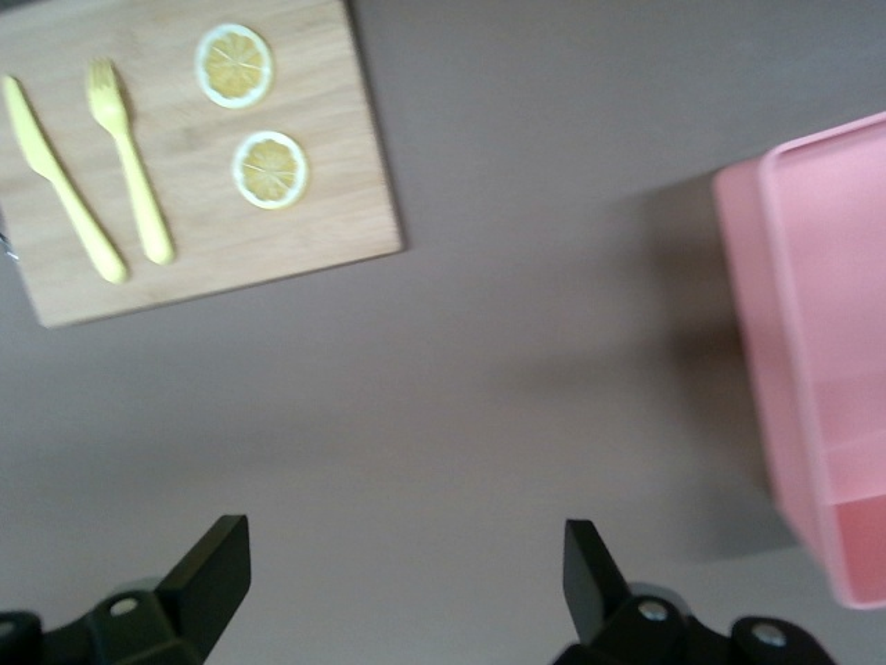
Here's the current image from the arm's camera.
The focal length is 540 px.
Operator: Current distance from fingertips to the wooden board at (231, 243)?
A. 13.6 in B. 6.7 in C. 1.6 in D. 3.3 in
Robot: A. 13.6 in
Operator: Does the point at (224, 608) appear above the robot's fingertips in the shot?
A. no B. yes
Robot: A. no
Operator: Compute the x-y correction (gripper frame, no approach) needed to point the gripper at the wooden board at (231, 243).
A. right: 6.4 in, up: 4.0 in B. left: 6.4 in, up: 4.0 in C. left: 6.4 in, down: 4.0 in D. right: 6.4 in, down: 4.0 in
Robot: B. left: 6.4 in, up: 4.0 in
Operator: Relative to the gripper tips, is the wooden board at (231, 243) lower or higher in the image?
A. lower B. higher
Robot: B. higher
